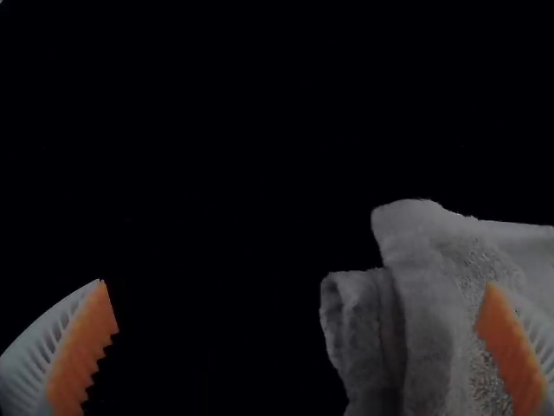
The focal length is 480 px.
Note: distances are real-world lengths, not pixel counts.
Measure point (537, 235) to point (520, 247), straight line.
0.015 meters
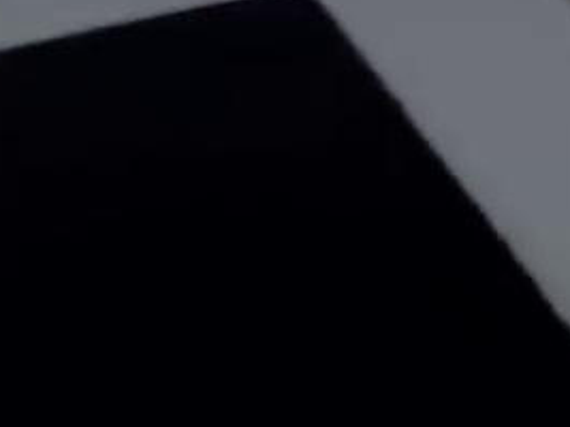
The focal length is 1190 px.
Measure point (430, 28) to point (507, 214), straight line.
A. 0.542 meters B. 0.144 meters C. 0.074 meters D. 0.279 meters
D
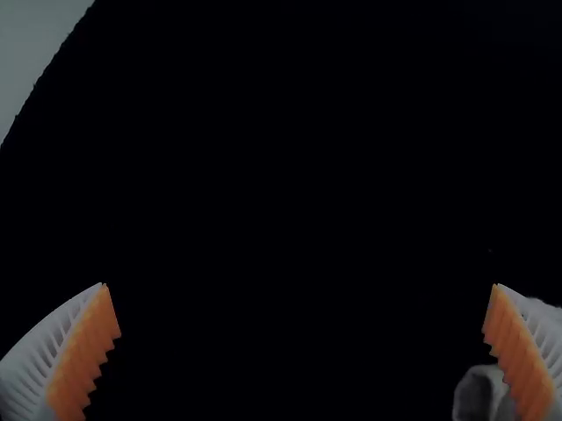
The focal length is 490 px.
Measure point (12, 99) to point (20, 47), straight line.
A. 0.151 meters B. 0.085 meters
B
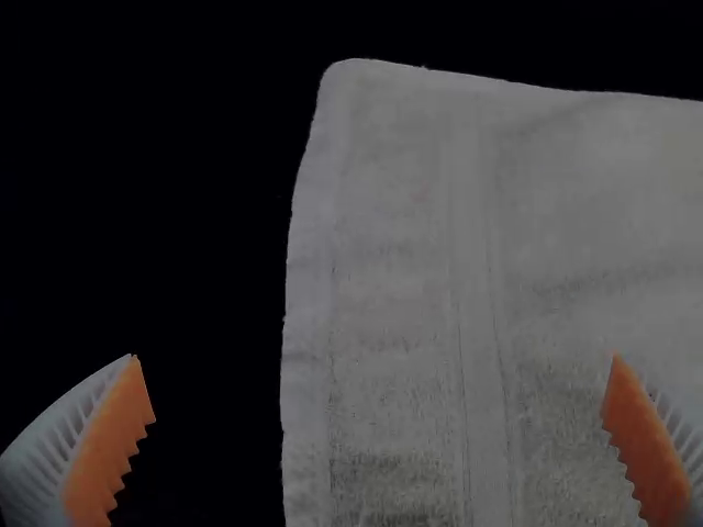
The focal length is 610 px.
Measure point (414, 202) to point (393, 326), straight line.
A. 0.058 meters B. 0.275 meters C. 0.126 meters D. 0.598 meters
A
